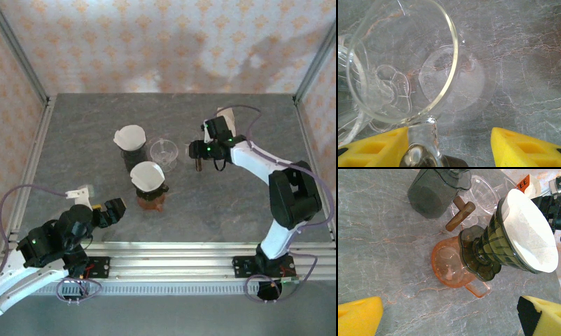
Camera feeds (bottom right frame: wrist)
The sideways correction needed to align the end effector with the dark dripper at <484, 255> is 4.9 centimeters right.
The end effector points straight at the paper filter at <529, 235> after shifting 8.6 centimeters right and 2.5 centimeters up.
The depth of the dark dripper at <484, 255> is 19.2 centimeters.
